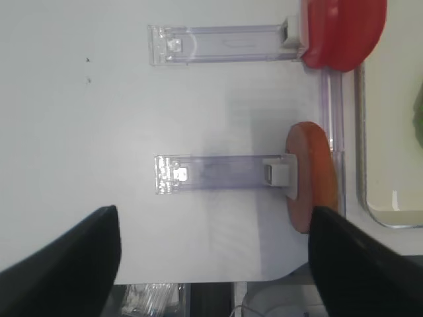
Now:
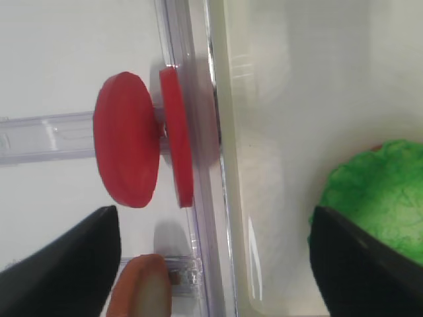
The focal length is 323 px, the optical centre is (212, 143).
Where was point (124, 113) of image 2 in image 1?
out of view
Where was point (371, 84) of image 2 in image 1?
out of view
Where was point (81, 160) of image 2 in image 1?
[237, 65]
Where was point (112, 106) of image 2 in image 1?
out of view
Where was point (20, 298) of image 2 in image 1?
on the gripper
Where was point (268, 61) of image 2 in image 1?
out of view
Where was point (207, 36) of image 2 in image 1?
out of view
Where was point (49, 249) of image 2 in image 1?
on the gripper
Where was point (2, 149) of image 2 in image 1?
[174, 52]
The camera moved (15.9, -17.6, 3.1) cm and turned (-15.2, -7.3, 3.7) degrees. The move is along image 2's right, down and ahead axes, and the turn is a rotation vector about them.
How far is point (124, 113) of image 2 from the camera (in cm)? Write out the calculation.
Match in image 1: out of view, so can't triangulate
Depth by eye ≈ 17.8 cm
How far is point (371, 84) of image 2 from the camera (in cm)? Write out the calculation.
Match in image 1: out of view, so can't triangulate
Depth by eye ≈ 21.6 cm
